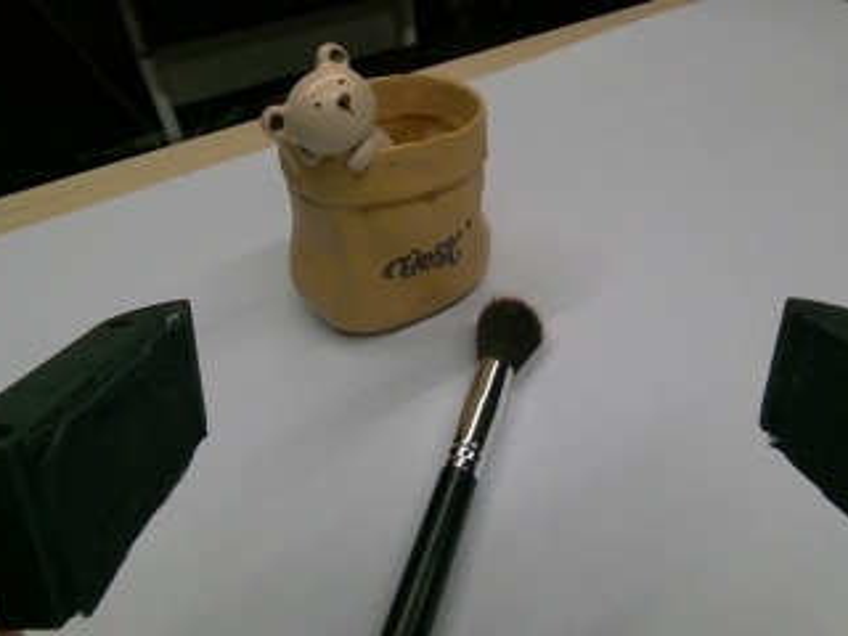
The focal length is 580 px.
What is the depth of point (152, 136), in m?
1.57
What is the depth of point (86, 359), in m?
0.07
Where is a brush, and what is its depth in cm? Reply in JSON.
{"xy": [459, 451], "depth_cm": 17.5}
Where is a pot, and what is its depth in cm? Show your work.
Location: (388, 218)
Edge pixels: (288, 189), (484, 185)
Size in pixels = √((484 − 288)² + (189 − 185)²) = 196 px
True size ≈ 7.1 cm
Depth = focal length × true size / size in pixels = 580 × 7.1 / 196 = 21.0 cm
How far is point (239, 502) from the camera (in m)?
0.18
